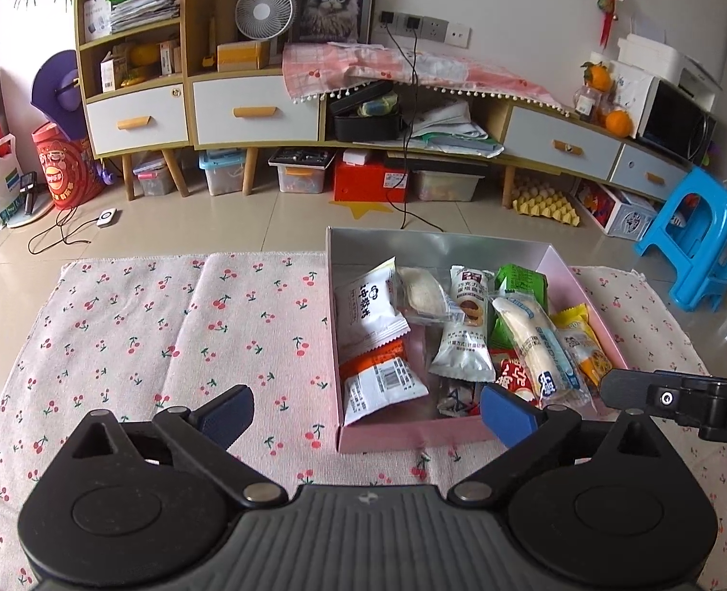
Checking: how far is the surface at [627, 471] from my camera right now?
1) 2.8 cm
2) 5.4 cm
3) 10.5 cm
2) 5.4 cm
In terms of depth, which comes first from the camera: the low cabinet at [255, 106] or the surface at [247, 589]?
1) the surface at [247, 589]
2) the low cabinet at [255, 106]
1) the surface at [247, 589]
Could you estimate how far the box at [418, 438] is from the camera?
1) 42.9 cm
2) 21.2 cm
2) 21.2 cm
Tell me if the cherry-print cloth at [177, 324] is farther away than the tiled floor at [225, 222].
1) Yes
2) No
2) No
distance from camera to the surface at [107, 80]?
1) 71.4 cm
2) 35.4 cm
1) 71.4 cm
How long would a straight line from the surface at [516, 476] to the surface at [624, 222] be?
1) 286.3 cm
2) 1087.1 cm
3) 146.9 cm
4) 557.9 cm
3) 146.9 cm
